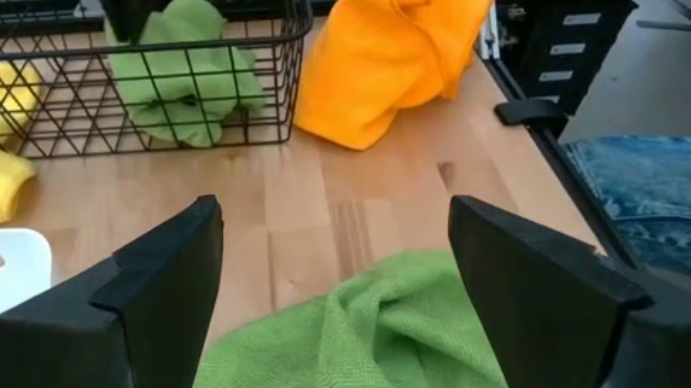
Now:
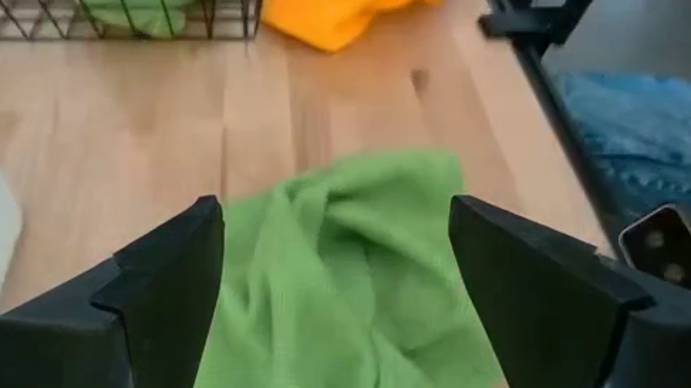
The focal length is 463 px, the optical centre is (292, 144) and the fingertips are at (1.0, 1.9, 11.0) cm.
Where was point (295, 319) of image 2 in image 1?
out of view
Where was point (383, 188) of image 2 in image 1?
[429, 290]
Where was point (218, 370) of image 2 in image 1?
out of view
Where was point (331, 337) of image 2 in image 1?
out of view
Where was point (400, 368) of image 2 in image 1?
out of view
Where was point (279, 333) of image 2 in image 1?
out of view
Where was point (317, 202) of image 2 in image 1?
[369, 308]
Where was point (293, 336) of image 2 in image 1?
out of view
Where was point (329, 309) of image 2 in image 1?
out of view
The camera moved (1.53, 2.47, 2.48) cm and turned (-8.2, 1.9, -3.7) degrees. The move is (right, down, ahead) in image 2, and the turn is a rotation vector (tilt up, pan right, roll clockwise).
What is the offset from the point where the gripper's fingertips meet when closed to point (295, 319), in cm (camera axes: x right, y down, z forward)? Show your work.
Same point in image 1: out of view, so can't triangulate
Estimated depth ≈ 17.9 cm
Right of the camera = (x − centre x) × depth / focal length = (295 − 292) × 17.9 / 463 = 0.1 cm
Down from the camera = (y − centre y) × depth / focal length = (319 − 144) × 17.9 / 463 = 6.8 cm
Offset = (right, down, depth) − fingertips = (0.1, 6.8, 17.9) − (1.0, 1.9, 11.0) = (-0.9, 4.9, 6.9) cm
Between the fingers? no
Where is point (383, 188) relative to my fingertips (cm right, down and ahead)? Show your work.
Same point in image 1: (429, 290)
Lens distortion: small
Corrected for the turn = (429, 290) rotated by (8.2, -1.9, 3.7) degrees = (401, 227)
Parallax in y = 227 − 188 = 39 px
Pixels from centre = 227 − 144 = 83 px
Depth = (focal length × move down − pixels from centre × move ahead) / parallax = (463 × 2.47 − 83 × 2.48) / 39 = (1143.61 − 205.84) / 39 = 937.77 / 39 = 24.0 cm
Right of the camera = (x − centre x) × depth / focal length = (383 − 292) × 24.0 / 463 = 4.7 cm
Down from the camera = (y − centre y) × depth / focal length = (188 − 144) × 24.0 / 463 = 2.3 cm
Offset = (right, down, depth) − fingertips = (4.7, 2.3, 24.0) − (1.0, 1.9, 11.0) = (3.7, 0.4, 13.0) cm
Between the fingers? no
